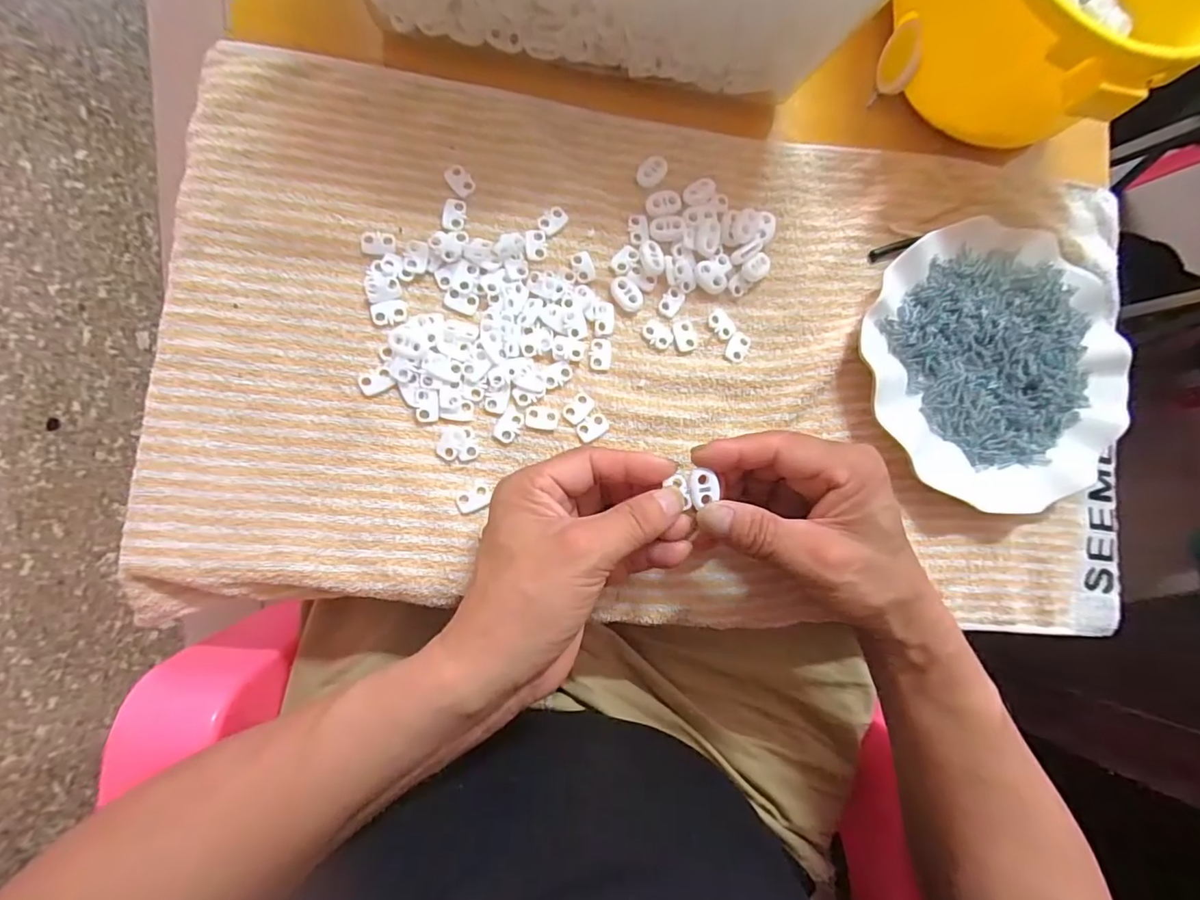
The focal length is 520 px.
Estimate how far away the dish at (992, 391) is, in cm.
33.9
